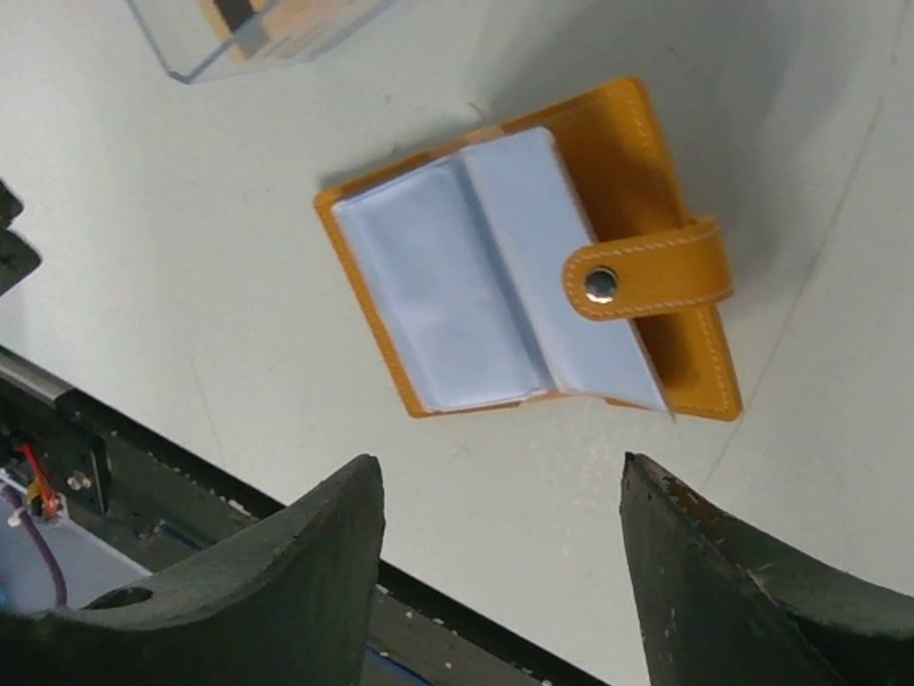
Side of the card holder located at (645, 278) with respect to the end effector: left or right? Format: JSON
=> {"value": "right"}
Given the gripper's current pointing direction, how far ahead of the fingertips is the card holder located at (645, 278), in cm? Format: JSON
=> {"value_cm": 5}
